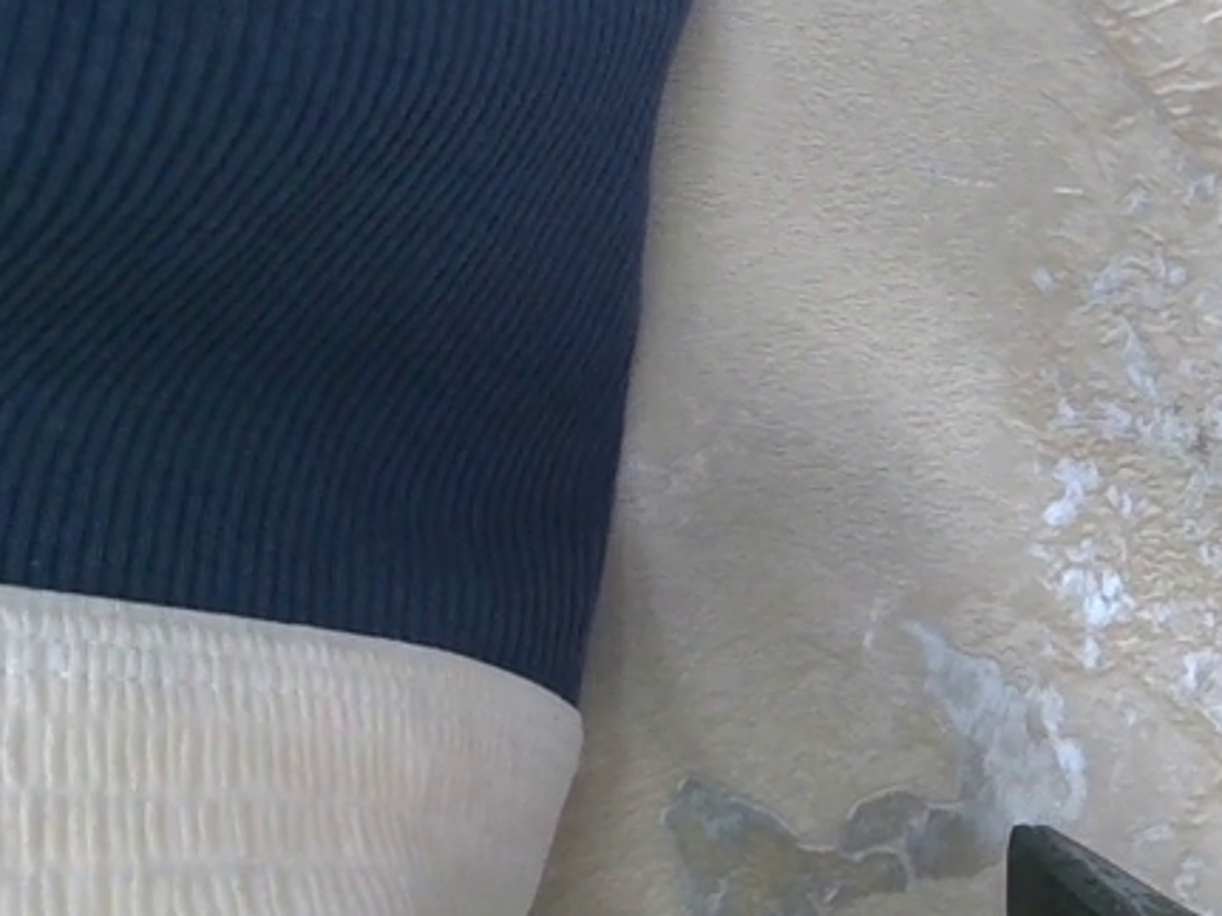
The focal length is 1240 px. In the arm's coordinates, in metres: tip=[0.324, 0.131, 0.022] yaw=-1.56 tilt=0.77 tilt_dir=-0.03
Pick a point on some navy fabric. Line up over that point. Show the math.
Navy fabric: pixel (94, 163)
Going straight down, the gripper lands at: (741, 824)
Offset right in the image ≈ -0.052 m
Offset up in the image ≈ 0.064 m
Image right, in the arm's axes = (cos(yaw), sin(yaw)) = (cos(-1.56), sin(-1.56)) = (0.011, -1.000)
Image up, in the arm's axes = (-sin(yaw), cos(yaw)) = (1.000, 0.011)
Move = offset right × image right + offset up × image up = -0.052 × (0.011, -1.000) + 0.064 × (1.000, 0.011) = (0.063, 0.053) m
New position = tip + move = (0.324, 0.131) + (0.063, 0.053) = (0.387, 0.184) m
Distance to move = √(0.063² + 0.053²) = 0.082 m
Lined up to begin with (within 0.02 m)? 0.082 ≥ 0.02, so no
